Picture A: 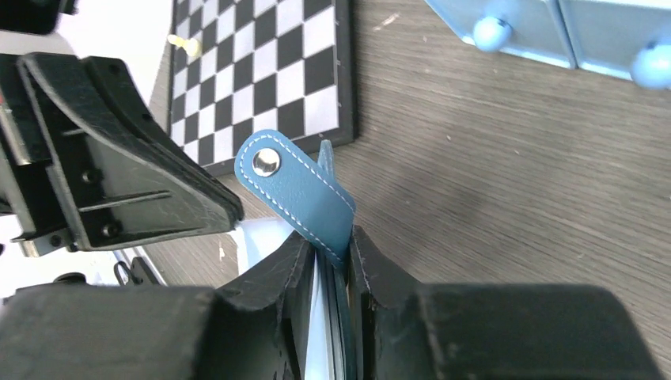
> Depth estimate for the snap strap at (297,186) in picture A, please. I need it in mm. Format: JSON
{"value_mm": 115}
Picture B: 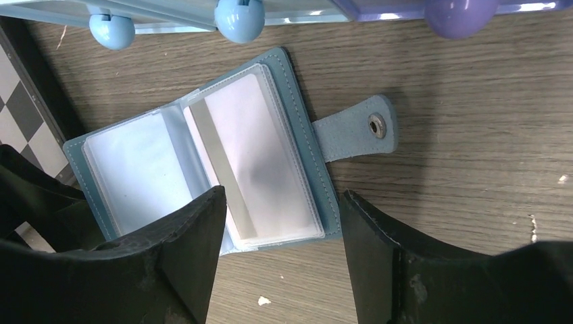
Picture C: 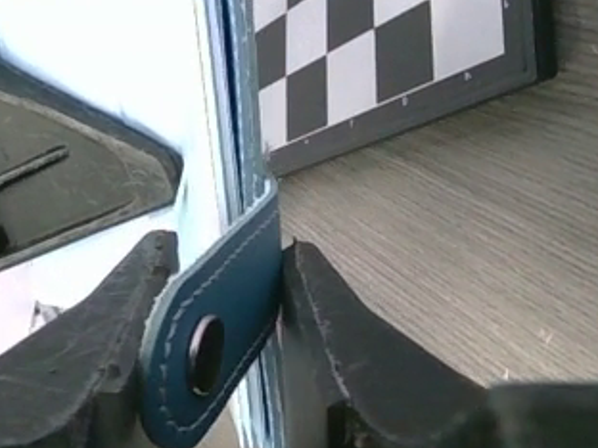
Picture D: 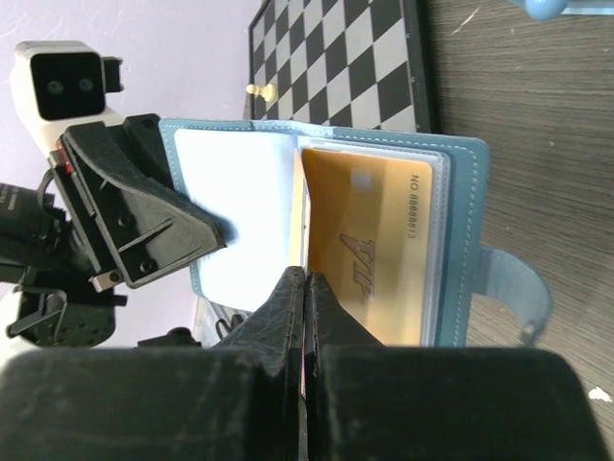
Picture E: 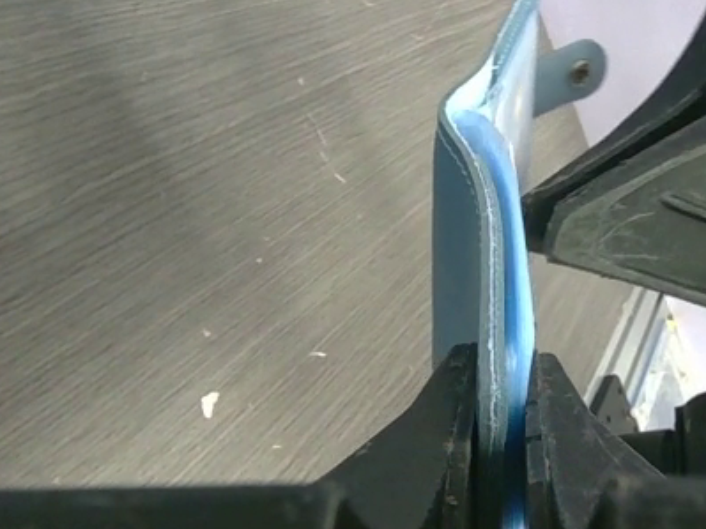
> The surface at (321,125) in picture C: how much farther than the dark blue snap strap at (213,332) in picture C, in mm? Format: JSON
{"value_mm": 275}
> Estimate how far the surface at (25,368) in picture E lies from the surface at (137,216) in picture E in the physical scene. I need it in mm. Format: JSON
{"value_mm": 70}
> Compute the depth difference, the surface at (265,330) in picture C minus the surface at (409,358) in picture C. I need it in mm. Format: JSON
{"value_mm": 33}
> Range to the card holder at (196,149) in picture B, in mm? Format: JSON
{"value_mm": 173}
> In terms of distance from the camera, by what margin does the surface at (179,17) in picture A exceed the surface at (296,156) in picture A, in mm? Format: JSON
{"value_mm": 357}
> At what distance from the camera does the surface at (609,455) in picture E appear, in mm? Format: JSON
{"value_mm": 86}
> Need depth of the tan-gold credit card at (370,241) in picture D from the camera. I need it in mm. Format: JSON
{"value_mm": 157}
